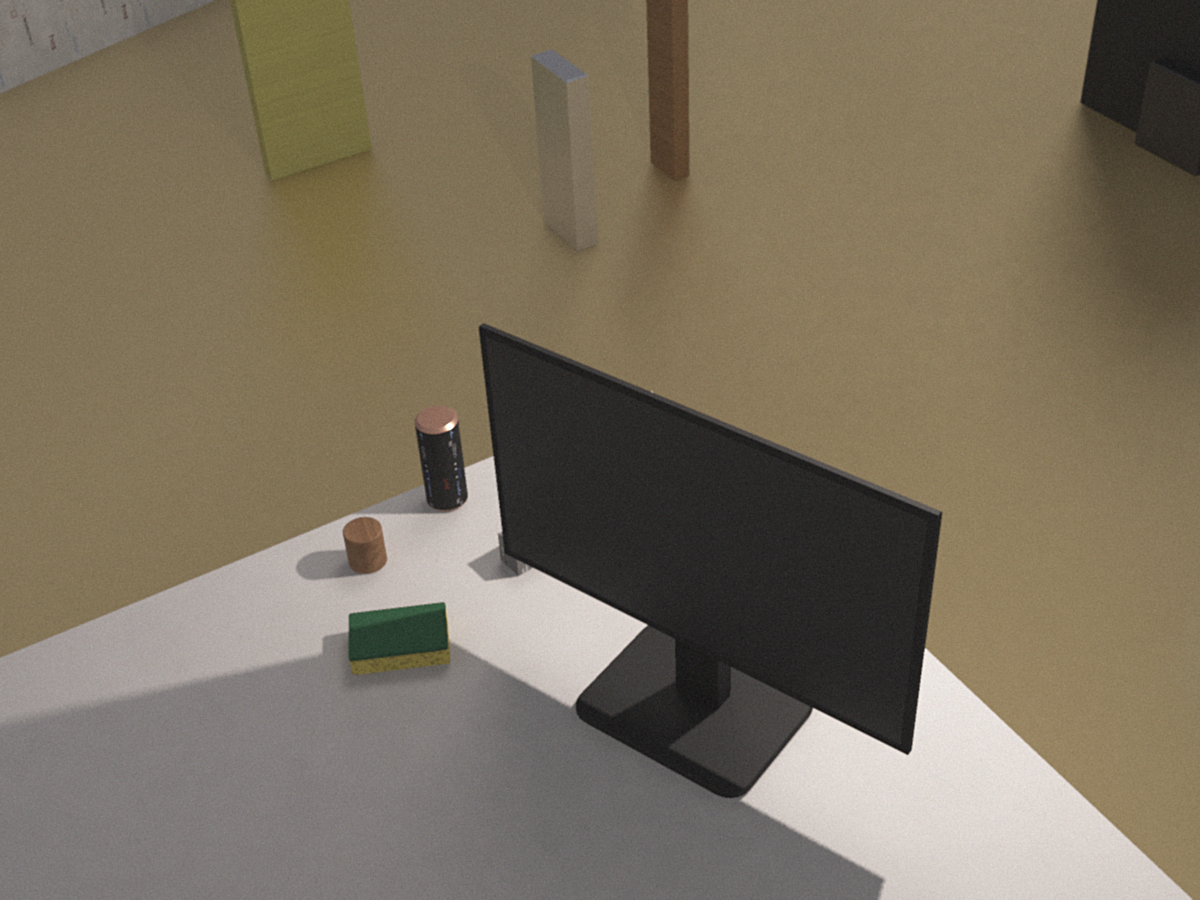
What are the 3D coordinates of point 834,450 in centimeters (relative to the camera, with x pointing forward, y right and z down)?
(329.3, 49.4, 0.1)

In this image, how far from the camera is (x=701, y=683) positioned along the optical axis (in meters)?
1.67

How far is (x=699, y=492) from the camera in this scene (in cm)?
148.4

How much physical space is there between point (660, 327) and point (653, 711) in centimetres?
206.2

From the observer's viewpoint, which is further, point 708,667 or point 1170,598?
point 1170,598

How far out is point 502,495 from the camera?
169.2 centimetres

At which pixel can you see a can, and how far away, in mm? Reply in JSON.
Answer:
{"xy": [441, 458], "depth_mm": 1902}

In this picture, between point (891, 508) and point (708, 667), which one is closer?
point (891, 508)

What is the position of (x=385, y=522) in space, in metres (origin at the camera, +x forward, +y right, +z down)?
(1.952, -0.268, 0.091)

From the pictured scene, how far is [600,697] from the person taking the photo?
170.2cm

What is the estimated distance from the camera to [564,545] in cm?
167.1

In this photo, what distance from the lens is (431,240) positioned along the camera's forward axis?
4004mm

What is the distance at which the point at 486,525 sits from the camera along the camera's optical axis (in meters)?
1.94

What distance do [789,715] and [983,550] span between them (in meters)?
1.48

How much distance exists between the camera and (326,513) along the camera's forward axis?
3.21 meters

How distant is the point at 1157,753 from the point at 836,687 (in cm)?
136.3

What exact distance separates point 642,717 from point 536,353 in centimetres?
42.6

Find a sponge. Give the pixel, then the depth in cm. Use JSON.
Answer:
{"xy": [399, 638], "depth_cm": 175.7}

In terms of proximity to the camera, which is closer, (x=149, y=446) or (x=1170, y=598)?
(x=1170, y=598)
